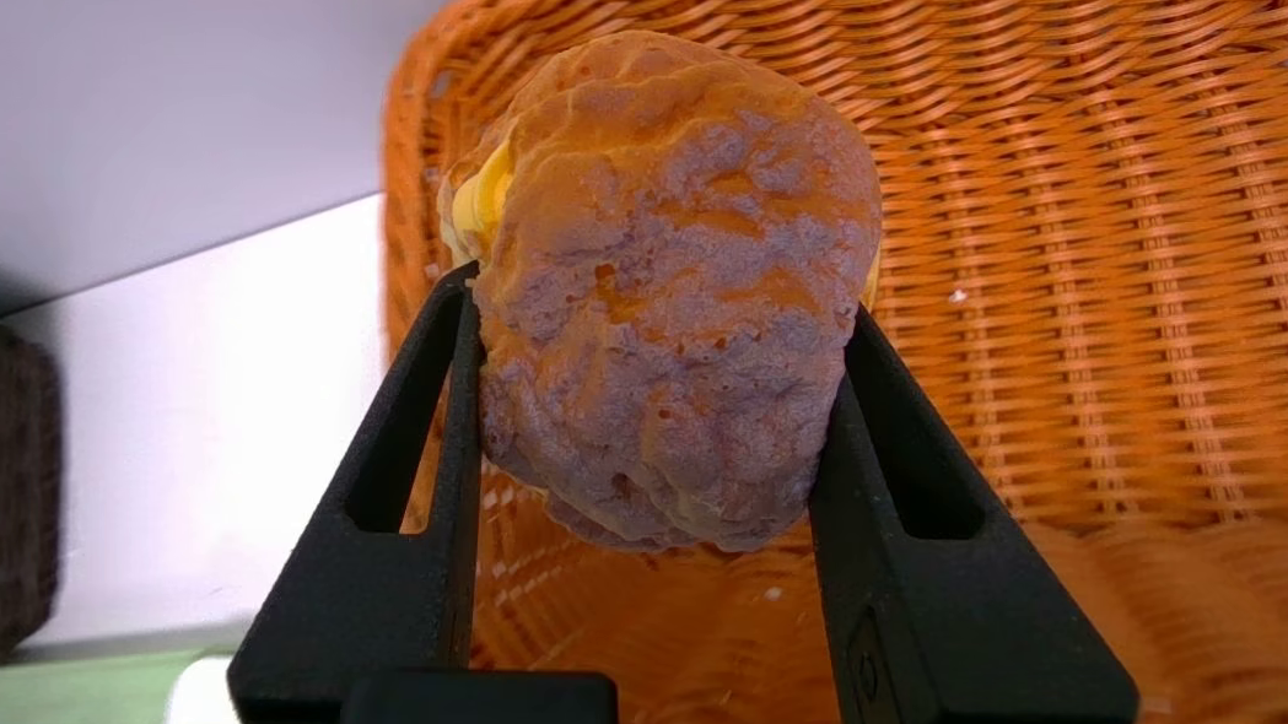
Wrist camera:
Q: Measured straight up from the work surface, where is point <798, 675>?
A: 2.0 inches
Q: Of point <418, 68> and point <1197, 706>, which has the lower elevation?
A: point <1197, 706>
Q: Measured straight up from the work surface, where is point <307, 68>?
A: 3.5 inches
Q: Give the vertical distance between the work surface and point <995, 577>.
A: 6.4 inches
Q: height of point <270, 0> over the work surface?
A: 4.6 inches
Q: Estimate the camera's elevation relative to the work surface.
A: 10.1 inches
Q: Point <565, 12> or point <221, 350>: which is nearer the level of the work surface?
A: point <221, 350>
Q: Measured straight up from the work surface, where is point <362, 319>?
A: 0.0 inches
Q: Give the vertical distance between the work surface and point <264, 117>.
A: 2.9 inches
